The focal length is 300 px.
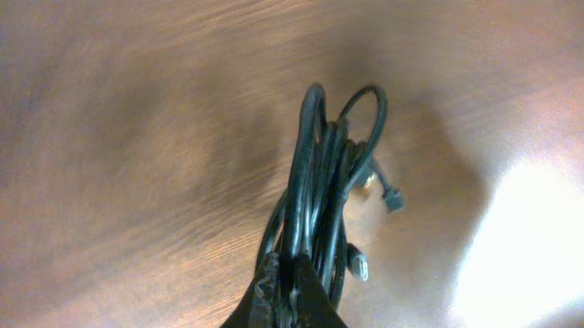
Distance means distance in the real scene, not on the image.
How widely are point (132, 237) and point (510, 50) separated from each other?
0.418 meters

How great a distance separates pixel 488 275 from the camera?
0.305m

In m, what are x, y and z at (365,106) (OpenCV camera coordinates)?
(0.070, -0.057, 0.287)

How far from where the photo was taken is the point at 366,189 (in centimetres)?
28.5

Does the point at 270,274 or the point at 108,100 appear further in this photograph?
the point at 108,100

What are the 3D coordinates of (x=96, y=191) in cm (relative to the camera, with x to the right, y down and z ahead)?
(-16.5, 2.3, 24.7)

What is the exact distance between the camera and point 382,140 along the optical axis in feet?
0.947

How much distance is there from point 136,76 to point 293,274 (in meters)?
0.245

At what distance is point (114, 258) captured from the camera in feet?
0.814

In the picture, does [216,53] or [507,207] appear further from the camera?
[507,207]

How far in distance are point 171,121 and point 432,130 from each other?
25.0 centimetres

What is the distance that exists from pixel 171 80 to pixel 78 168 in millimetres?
107

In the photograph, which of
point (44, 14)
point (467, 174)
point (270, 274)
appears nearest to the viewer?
point (270, 274)

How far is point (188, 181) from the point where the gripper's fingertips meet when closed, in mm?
188

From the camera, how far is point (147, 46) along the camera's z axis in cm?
25.6

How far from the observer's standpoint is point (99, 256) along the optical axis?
246 millimetres

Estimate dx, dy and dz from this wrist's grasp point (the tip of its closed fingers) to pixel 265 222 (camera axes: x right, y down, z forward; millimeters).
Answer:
(-24, 19, 174)

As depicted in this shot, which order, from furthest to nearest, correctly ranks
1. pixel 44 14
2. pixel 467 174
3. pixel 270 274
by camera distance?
pixel 467 174
pixel 44 14
pixel 270 274

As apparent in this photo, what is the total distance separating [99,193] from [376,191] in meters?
0.246

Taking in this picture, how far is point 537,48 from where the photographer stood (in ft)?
1.050

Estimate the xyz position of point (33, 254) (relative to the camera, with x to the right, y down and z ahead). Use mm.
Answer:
(-211, 73, 239)

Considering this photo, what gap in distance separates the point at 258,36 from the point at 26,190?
0.234 metres

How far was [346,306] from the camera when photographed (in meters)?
0.280

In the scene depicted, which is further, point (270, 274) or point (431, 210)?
point (431, 210)

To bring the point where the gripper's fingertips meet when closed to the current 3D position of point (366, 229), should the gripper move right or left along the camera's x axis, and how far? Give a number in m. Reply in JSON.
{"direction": "right", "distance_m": 0.071}

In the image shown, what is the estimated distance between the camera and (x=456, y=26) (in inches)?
11.99

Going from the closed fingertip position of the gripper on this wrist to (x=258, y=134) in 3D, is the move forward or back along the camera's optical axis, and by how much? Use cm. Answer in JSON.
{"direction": "forward", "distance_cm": 17.4}
